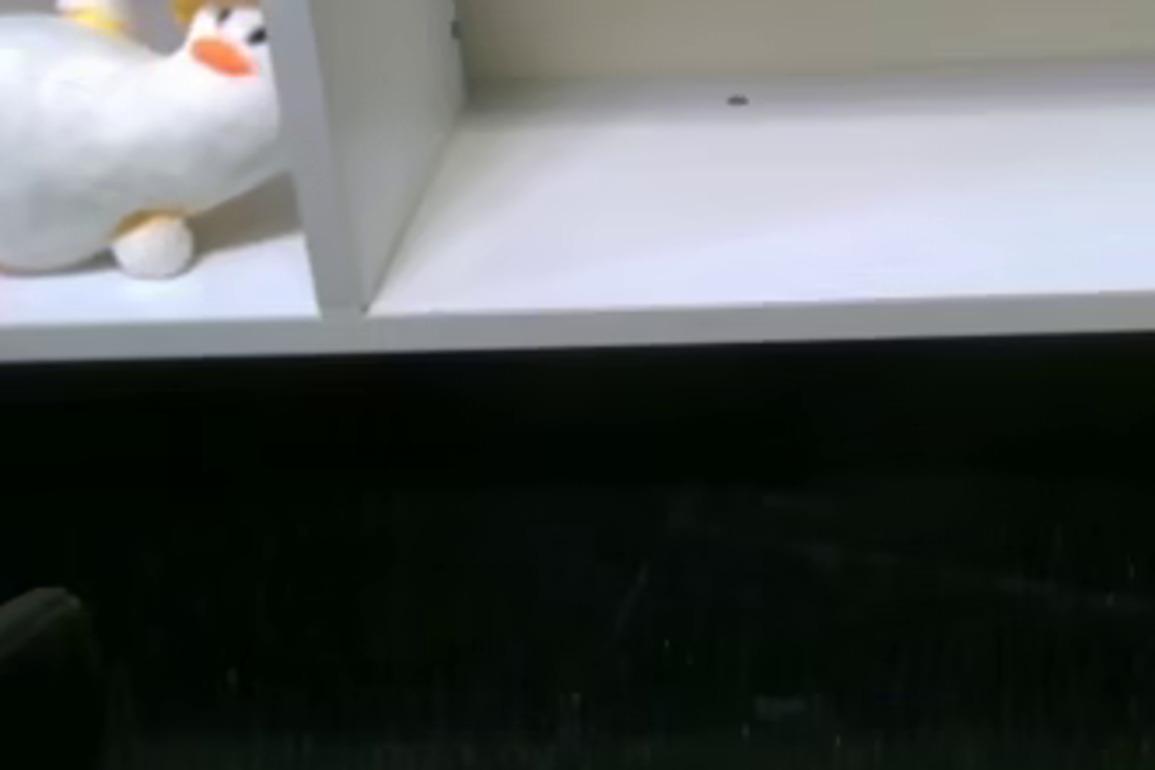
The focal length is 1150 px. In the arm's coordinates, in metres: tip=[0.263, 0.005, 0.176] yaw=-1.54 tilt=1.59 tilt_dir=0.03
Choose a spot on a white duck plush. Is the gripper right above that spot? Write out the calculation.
White duck plush: at (92, 138)
Spot straight below the gripper: below the picture
Error right in the picture ≈ -0.163 m
Error up in the picture ≈ 0.228 m
Picture right, in the arm's axes = (cos(yaw), sin(yaw)) = (cos(-1.54), sin(-1.54)) = (0.031, -1.000)
Picture up, in the arm's axes = (-sin(yaw), cos(yaw)) = (1.000, 0.031)
Move = error right × picture right + error up × picture up = -0.163 × (0.031, -1.000) + 0.228 × (1.000, 0.031) = (0.223, 0.170) m
Target = tip + move = (0.263, 0.005) + (0.223, 0.170) = (0.486, 0.175) m
Distance to move = √(0.223² + 0.170²) = 0.280 m
Lined up (within 0.02 m)? 0.280 ≥ 0.02, so no
